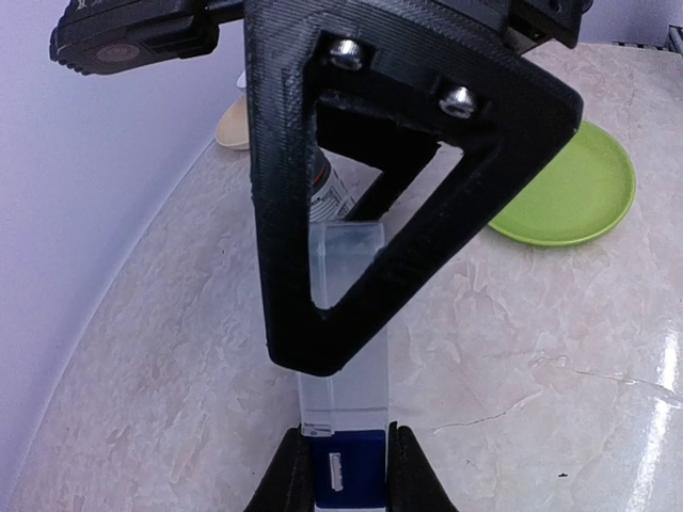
What direction, left or right, puts the gripper in line with the green plate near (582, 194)? Right.
